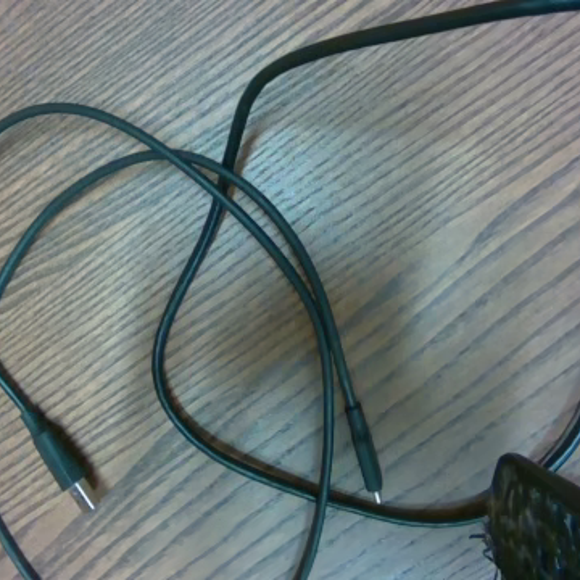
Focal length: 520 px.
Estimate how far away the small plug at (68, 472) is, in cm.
22.2
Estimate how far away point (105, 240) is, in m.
0.217
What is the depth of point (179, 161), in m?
0.198
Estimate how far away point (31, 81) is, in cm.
21.7
